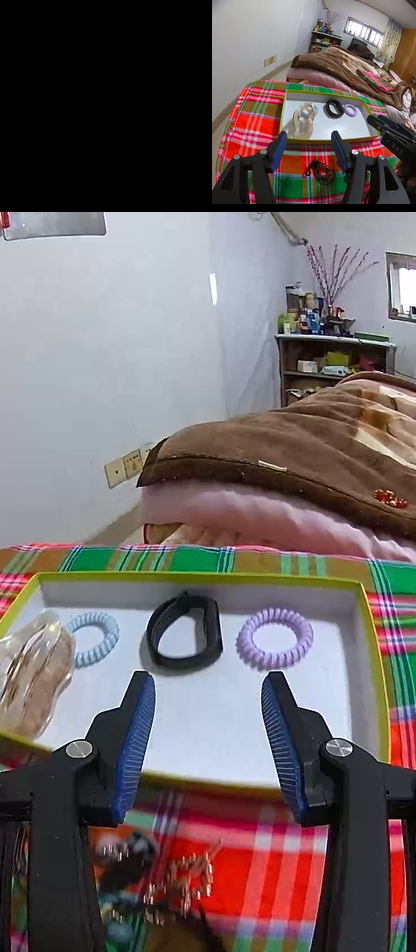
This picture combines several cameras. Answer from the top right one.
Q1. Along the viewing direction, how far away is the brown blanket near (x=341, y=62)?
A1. 68.8 cm

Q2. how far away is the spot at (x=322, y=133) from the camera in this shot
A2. 23.0 cm

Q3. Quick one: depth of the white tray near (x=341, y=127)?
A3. 25.6 cm

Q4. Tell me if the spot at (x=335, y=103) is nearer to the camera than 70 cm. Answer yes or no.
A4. yes

